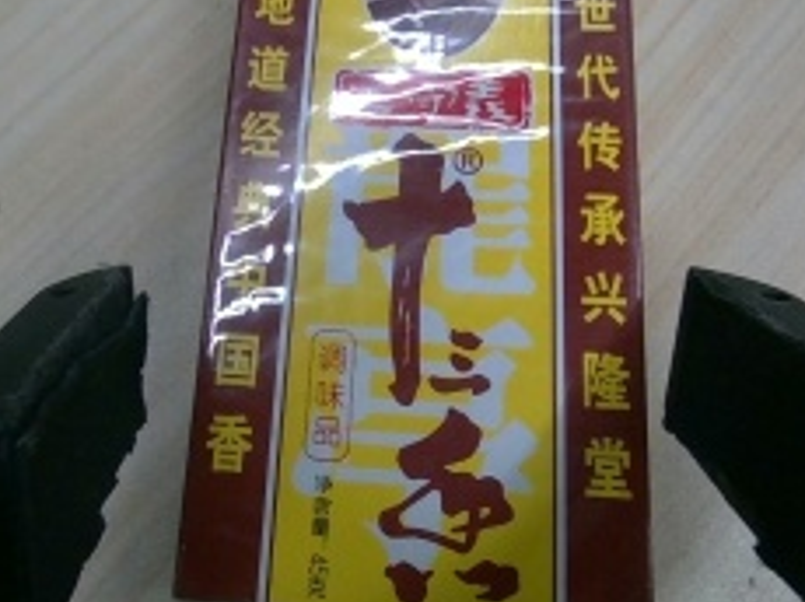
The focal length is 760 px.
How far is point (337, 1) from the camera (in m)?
0.12
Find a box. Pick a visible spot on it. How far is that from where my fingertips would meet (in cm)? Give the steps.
Where the fingertips would meet: at (404, 316), depth ≈ 11.4 cm
Box: at (418, 467), depth ≈ 9.6 cm
Forward = object depth - fingertip depth = 9.6 - 11.4 = -1.8 cm
Right of the fingertips ≈ 0.0 cm
Down from the fingertips ≈ 1.8 cm
Total distance = sqrt(forward^2 + right^2 + down^2) = sqrt((-1.8)^2 + 0.0^2 + 1.8^2) = 2.5 cm
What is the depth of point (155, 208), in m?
0.14
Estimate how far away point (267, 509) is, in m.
0.10
